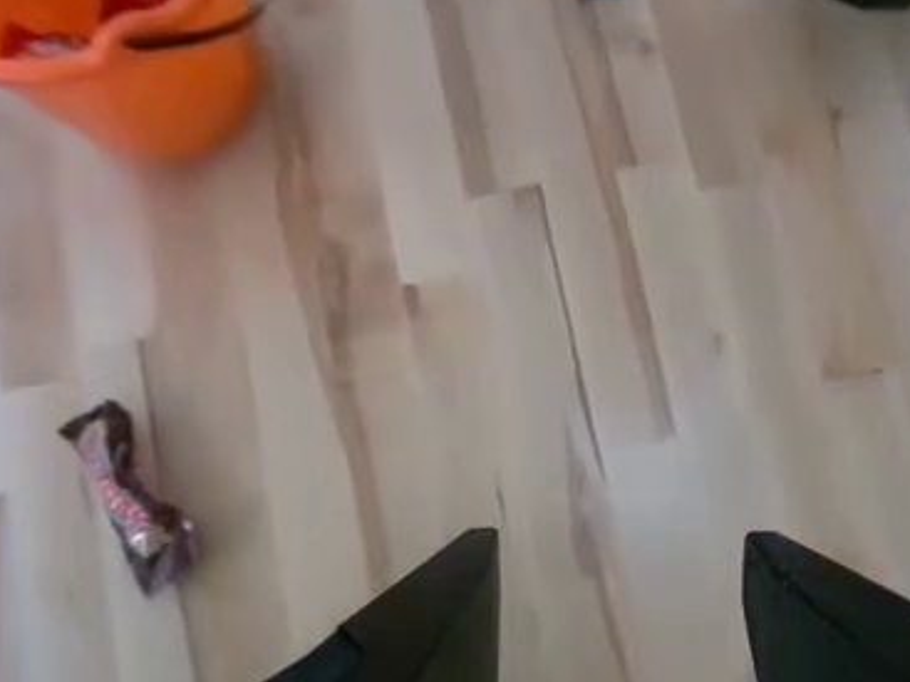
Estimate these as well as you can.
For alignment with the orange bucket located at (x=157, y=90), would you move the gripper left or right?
Left, judging by the image.

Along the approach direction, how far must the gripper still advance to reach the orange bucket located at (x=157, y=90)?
That'd be 11.6 in.

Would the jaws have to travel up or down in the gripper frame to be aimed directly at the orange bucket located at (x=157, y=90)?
The gripper should go up.

